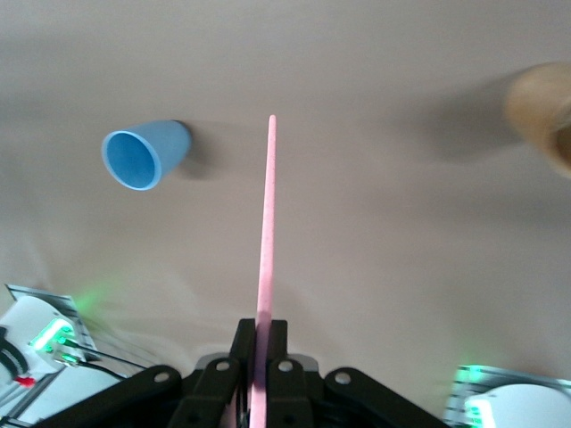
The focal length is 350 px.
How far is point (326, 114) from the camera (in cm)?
44.7
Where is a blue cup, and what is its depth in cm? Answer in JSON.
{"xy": [139, 153], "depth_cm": 48.9}
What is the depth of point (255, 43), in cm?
42.5
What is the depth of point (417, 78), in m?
0.400
